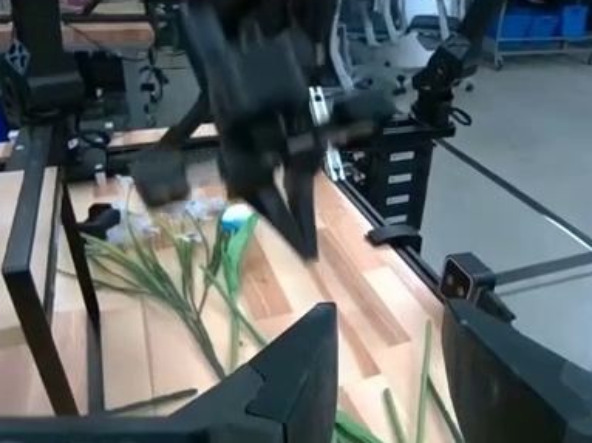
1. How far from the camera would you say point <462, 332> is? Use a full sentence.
Point <462, 332> sits 8.7cm from the camera.
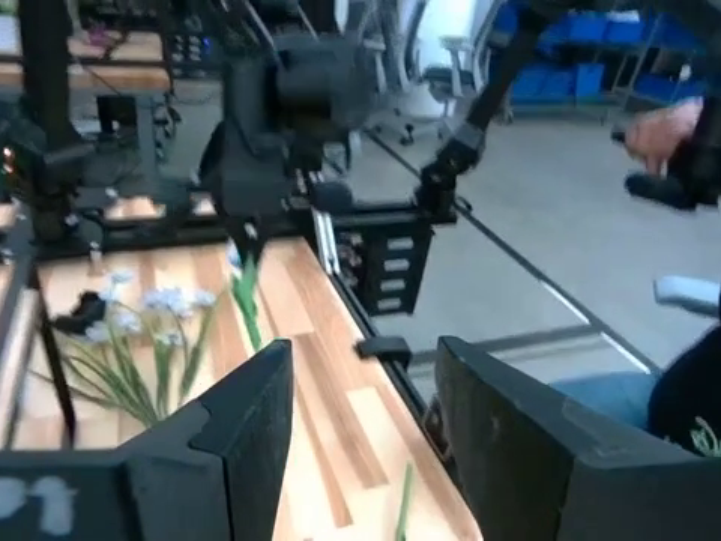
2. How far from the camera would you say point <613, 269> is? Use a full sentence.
Point <613, 269> sits 265.8cm from the camera.
